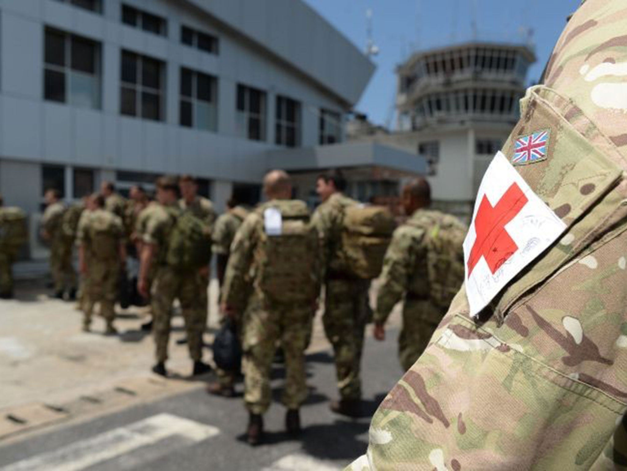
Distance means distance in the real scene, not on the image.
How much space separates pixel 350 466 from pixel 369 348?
571 centimetres

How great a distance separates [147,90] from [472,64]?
32333 mm

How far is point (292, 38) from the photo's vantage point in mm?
19312

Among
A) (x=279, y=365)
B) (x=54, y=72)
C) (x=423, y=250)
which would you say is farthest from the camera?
(x=54, y=72)

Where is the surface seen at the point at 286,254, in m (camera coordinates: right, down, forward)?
(-0.20, 0.14, 3.69)

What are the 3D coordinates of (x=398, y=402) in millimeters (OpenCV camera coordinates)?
(126, 248, 749)

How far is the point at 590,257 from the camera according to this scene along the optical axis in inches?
25.1

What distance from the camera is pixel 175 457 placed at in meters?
3.33

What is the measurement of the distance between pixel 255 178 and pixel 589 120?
1789 centimetres

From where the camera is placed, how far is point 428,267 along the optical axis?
3.72 metres

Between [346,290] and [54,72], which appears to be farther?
[54,72]

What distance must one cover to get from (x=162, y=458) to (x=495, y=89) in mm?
41355

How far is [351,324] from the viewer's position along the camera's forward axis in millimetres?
4453

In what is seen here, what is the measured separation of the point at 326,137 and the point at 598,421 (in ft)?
73.4

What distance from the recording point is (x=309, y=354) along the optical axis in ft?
19.9

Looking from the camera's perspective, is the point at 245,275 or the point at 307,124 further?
the point at 307,124

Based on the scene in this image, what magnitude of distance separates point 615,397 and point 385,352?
5673 millimetres

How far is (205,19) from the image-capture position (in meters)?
16.3

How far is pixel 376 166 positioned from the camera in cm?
1769

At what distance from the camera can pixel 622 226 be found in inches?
24.8

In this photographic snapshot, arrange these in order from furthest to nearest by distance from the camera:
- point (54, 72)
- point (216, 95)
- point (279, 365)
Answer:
point (216, 95) > point (54, 72) > point (279, 365)

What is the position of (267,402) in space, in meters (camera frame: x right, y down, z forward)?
(-0.33, 1.22, 3.67)

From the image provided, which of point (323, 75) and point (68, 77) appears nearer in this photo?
point (68, 77)
